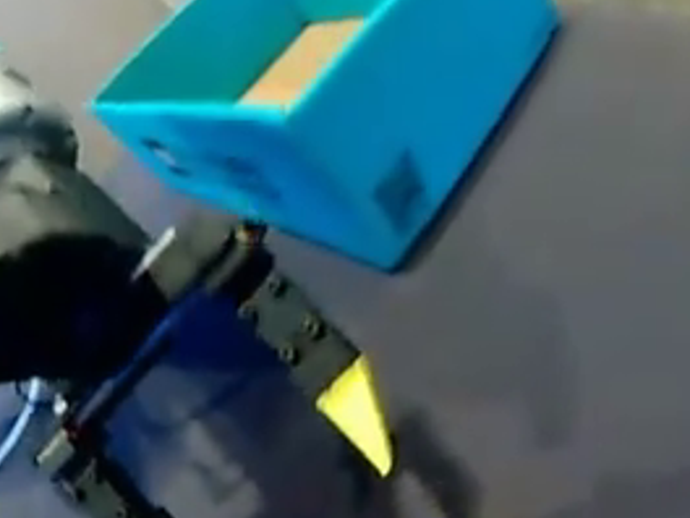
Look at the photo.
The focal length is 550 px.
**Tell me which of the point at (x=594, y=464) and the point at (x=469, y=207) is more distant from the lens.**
The point at (x=469, y=207)

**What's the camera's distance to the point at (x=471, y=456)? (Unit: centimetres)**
27.4 cm

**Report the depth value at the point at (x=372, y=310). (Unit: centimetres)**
36.9 cm

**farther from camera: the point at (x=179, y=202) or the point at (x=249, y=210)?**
The point at (x=179, y=202)

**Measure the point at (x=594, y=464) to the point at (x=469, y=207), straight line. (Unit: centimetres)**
19.7 cm

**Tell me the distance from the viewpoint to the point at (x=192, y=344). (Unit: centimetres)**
43.6 cm

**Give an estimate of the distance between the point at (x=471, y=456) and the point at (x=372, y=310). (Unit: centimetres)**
12.7 cm

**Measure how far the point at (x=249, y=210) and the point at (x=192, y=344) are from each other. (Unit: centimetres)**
12.9 cm

